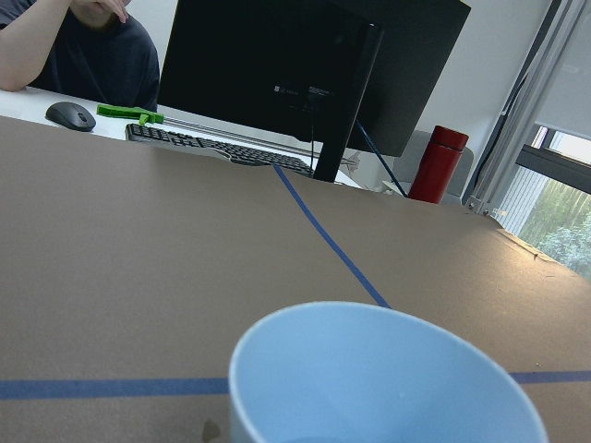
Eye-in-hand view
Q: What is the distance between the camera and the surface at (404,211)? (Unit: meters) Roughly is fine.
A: The surface at (404,211) sits about 0.61 m away.
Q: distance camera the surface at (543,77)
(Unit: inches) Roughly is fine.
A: Somewhere near 26 in.
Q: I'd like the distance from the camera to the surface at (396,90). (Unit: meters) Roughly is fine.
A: 0.81 m from the camera.
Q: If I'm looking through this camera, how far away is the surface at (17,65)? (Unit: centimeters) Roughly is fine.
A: Roughly 94 cm.
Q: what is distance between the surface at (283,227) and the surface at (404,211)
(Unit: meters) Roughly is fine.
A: Just about 0.26 m.
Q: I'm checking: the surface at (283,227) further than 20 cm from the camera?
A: yes
